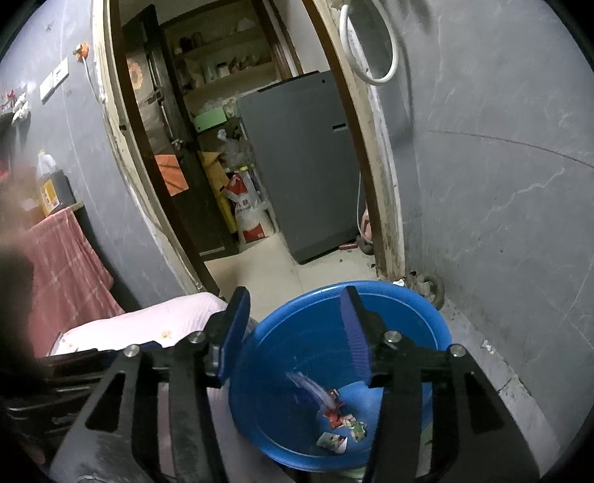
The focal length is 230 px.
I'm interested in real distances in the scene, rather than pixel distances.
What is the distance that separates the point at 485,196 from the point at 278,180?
78.7 cm

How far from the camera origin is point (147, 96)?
40.72 inches

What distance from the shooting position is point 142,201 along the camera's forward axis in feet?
1.855

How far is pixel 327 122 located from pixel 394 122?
405 mm

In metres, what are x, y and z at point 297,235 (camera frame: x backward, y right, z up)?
(-1.096, 0.025, 0.003)

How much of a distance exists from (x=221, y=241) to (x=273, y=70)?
1.424 meters

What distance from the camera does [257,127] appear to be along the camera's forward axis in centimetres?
85.8

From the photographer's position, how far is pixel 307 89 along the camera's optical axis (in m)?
0.842

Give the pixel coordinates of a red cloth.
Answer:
(63, 268)

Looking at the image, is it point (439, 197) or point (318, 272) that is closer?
point (439, 197)

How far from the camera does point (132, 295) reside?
0.655 meters

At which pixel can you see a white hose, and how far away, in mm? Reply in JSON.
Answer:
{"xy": [371, 48], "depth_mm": 467}

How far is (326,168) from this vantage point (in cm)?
98.8

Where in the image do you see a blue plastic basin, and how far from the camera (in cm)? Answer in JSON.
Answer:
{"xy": [408, 308], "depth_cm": 26.1}

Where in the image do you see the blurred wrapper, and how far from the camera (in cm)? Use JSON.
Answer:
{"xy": [308, 386], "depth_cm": 36.4}

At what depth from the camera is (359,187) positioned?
3.443 feet

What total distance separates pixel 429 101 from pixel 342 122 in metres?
0.526

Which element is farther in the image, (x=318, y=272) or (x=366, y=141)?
(x=318, y=272)

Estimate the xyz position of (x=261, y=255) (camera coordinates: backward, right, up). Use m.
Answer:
(-1.403, -0.192, -0.123)

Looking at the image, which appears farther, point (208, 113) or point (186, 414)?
point (208, 113)

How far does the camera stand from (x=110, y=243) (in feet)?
1.883
